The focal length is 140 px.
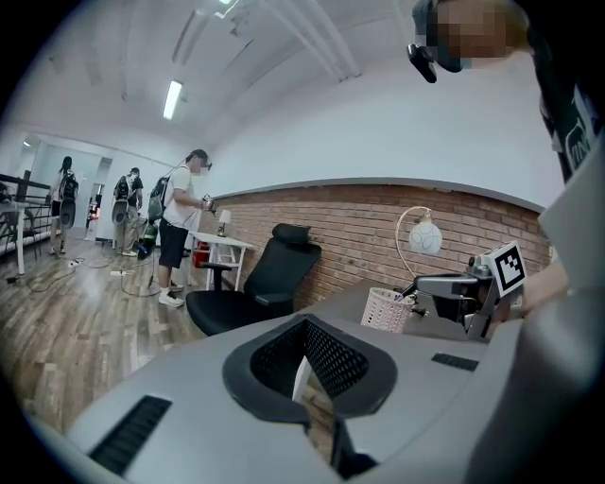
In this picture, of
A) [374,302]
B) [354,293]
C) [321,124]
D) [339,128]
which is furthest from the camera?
[321,124]

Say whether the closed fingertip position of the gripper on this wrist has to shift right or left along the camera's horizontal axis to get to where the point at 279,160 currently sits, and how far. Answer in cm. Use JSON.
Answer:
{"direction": "left", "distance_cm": 26.5}

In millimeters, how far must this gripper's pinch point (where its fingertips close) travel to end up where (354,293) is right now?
551

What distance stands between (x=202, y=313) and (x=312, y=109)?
80.69 inches

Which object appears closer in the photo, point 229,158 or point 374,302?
point 374,302

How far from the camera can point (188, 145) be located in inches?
112.06

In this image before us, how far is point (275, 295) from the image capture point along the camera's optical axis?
0.67 meters

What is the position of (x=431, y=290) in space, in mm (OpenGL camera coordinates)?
(217, -82, -186)

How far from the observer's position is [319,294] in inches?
45.10

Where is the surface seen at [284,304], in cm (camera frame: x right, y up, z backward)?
(-8.9, -30.2, -65.1)

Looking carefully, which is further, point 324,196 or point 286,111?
point 286,111

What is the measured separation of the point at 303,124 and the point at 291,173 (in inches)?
24.49

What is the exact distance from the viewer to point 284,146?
1.42 m

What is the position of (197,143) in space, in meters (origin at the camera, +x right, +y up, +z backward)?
(-2.966, 2.793, -2.989)

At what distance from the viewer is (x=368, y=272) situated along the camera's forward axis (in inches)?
37.15

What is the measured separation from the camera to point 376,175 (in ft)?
2.76

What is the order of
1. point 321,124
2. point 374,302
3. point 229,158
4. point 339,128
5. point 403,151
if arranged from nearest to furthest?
point 374,302
point 403,151
point 339,128
point 321,124
point 229,158

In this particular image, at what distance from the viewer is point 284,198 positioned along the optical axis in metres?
1.51

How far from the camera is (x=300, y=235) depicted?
107.9cm

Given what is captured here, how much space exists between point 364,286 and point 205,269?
2.89 m

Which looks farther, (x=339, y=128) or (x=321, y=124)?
(x=321, y=124)

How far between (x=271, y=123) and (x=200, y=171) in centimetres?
119.9

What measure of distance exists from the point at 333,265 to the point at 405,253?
20.71 inches

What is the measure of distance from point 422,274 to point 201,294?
1.41 meters

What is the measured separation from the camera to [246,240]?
184.7cm

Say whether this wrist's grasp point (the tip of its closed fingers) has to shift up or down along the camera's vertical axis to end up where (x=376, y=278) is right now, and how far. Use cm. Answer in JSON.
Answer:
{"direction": "down", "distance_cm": 19.6}

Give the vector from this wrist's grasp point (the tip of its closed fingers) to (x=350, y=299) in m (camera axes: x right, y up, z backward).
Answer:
(0.174, -0.164, -0.400)
